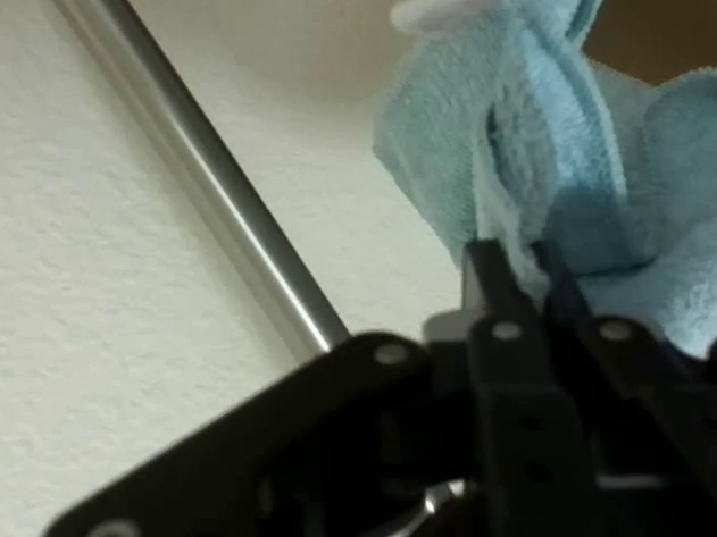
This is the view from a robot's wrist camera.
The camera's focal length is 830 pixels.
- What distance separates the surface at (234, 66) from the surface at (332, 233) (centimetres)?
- approximately 8.5 centimetres
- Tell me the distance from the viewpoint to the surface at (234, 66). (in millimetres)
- approximately 361 millimetres
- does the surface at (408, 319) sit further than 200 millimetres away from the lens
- yes
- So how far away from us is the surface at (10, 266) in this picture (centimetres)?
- approximately 28.2 centimetres
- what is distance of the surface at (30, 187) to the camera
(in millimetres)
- approximately 292 millimetres
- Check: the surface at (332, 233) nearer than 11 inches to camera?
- no
